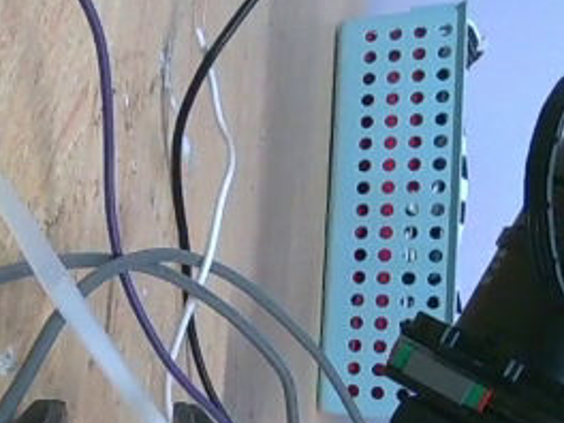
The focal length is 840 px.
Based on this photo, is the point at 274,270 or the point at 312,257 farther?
the point at 312,257

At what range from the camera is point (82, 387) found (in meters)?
0.174

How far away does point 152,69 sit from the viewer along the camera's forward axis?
0.221m

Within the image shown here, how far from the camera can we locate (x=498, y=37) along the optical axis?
816 millimetres

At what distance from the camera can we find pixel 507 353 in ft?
0.873

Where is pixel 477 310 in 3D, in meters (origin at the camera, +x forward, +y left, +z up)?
(0.284, -0.062, -0.033)

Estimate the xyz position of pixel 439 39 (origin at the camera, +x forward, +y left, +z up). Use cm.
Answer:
(59.0, -9.9, 11.0)

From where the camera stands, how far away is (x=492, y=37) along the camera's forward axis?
2.679 feet

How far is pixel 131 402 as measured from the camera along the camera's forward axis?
0.627 ft

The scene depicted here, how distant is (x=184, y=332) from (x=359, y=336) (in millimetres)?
320

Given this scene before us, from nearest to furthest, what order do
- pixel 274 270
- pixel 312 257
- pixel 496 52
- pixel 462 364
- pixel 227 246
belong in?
pixel 462 364, pixel 227 246, pixel 274 270, pixel 312 257, pixel 496 52

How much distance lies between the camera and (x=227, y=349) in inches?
12.17

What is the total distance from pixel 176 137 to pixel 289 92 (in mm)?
209

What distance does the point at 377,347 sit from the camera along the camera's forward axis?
21.87 inches

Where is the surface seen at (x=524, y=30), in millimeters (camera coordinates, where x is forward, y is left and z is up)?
(814, -210, 157)

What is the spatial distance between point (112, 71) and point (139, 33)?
0.024m

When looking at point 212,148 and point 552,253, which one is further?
point 212,148

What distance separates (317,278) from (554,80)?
366mm

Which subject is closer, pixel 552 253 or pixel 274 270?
pixel 552 253

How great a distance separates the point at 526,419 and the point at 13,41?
0.585ft

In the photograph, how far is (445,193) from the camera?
566mm

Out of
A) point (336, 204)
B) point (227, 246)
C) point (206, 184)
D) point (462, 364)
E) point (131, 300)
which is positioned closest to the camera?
point (131, 300)

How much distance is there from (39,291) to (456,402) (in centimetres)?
14.2
